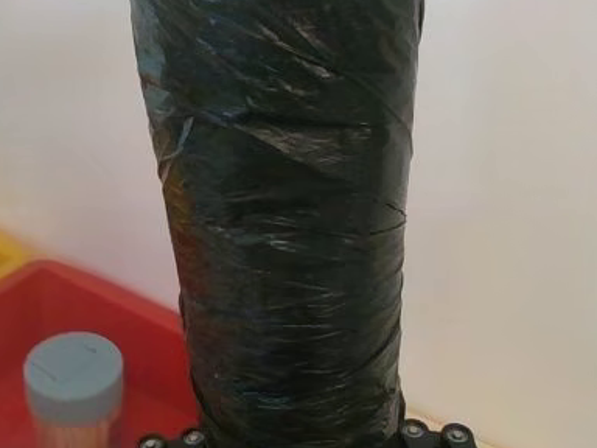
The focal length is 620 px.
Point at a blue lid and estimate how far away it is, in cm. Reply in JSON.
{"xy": [72, 369], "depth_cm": 31.4}
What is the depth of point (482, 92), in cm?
25.9
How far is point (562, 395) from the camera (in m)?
0.301
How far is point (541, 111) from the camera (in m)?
0.252
